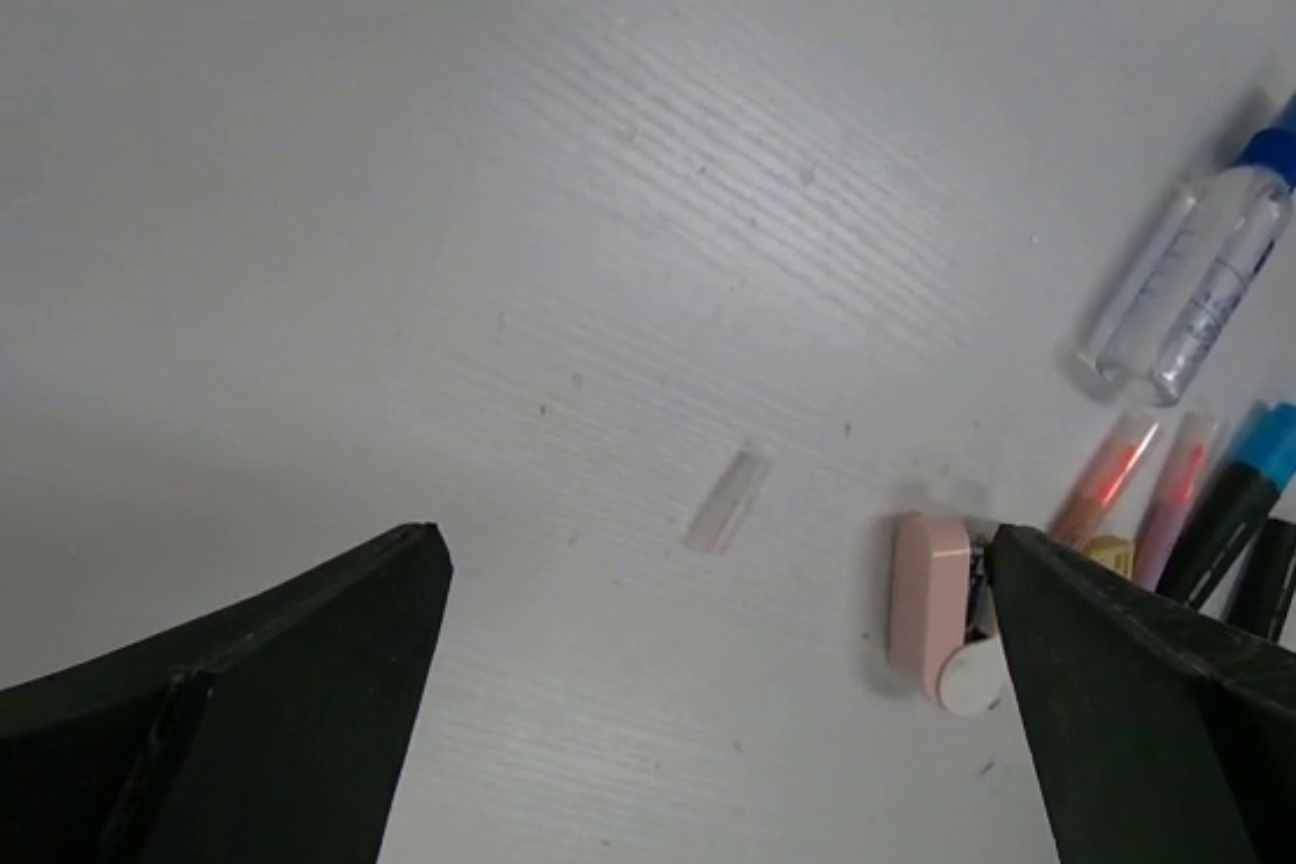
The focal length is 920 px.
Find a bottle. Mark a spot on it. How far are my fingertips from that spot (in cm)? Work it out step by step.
Where the fingertips would meet: at (716, 543), depth ≈ 14.9 cm
Bottle: at (1199, 278), depth ≈ 31.0 cm
Ahead = object depth - fingertip depth = 31.0 - 14.9 = 16.1 cm
Right of the fingertips ≈ 15.9 cm
Down from the fingertips ≈ -7.3 cm
Distance = sqrt(ahead^2 + right^2 + down^2) = sqrt(16.1^2 + 15.9^2 + (-7.3)^2) = 23.8 cm
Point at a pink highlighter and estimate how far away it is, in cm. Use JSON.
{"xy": [1199, 432], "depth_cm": 35.8}
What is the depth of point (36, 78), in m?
0.19
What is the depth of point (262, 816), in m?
0.09
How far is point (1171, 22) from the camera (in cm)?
31.3
